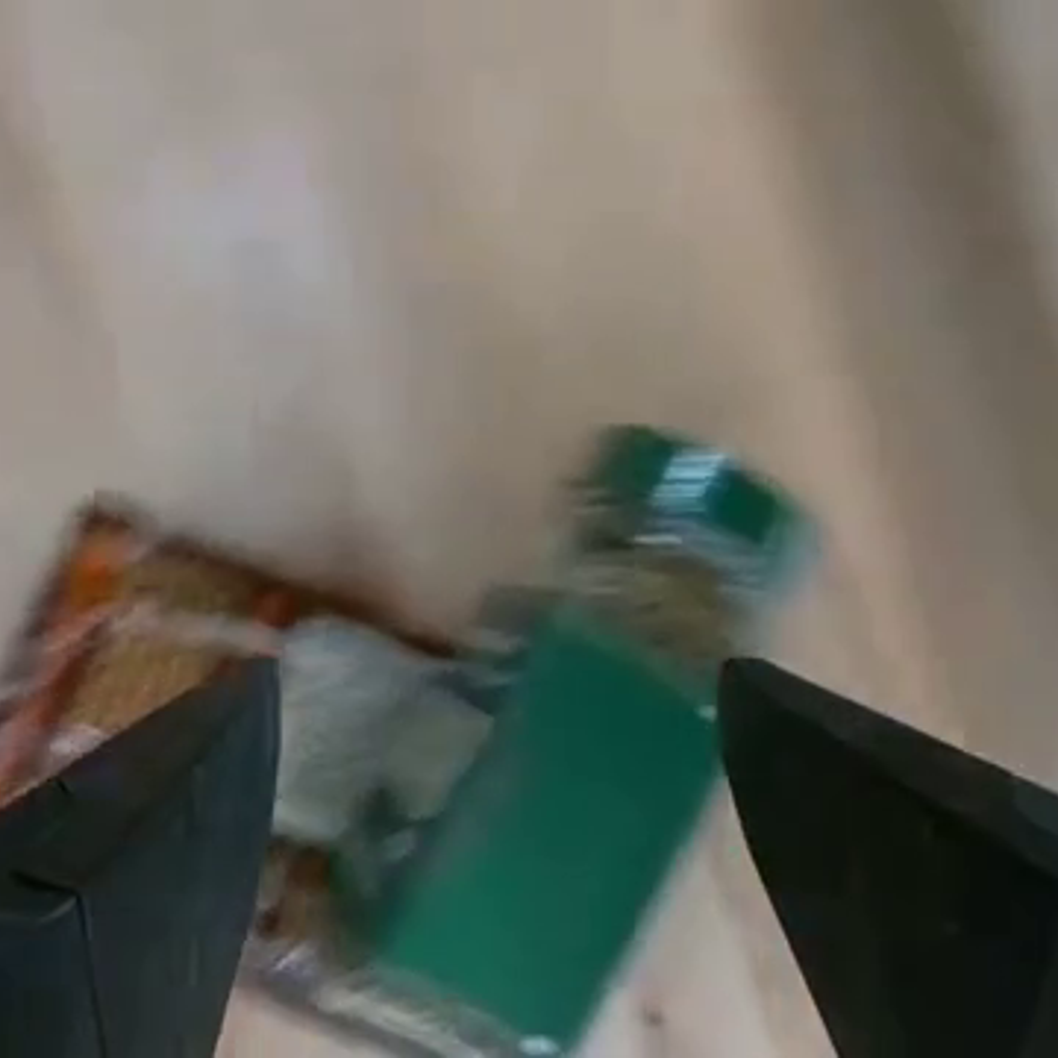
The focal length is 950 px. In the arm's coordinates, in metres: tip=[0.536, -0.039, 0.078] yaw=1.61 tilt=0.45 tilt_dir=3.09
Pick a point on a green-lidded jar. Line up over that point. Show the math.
Green-lidded jar: at (592, 777)
Spot straight below the gripper: (447, 660)
Gap right in the image ≈ 0.019 m
Gap up in the image ≈ -0.017 m
Image right, in the arm's axes = (cos(yaw), sin(yaw)) = (cos(1.61), sin(1.61)) = (-0.039, 0.999)
Image up, in the arm's axes = (-sin(yaw), cos(yaw)) = (-0.999, -0.039)
Move = gap right × image right + gap up × image up = 0.019 × (-0.039, 0.999) + (-0.017) × (-0.999, -0.039) = (0.016, 0.020) m
New position = tip + move = (0.536, -0.039) + (0.016, 0.020) = (0.552, -0.019) m
Distance to move = √(0.016² + 0.020²) = 0.026 m
Lined up before the move (within 0.02 m)? 0.026 ≥ 0.02, so no
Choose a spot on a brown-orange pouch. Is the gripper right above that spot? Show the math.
Brown-orange pouch: at (133, 653)
Spot straight below the gripper: (447, 660)
Gap right in the image ≈ -0.061 m
Gap up in the image ≈ 0.001 m
Image right, in the arm's axes = (cos(yaw), sin(yaw)) = (cos(1.61), sin(1.61)) = (-0.039, 0.999)
Image up, in the arm's axes = (-sin(yaw), cos(yaw)) = (-0.999, -0.039)
Move = gap right × image right + gap up × image up = -0.061 × (-0.039, 0.999) + 0.001 × (-0.999, -0.039) = (0.001, -0.061) m
New position = tip + move = (0.536, -0.039) + (0.001, -0.061) = (0.537, -0.100) m
Distance to move = √(0.001² + (-0.061)²) = 0.061 m
Lined up (within 0.02 m)? 0.061 ≥ 0.02, so no
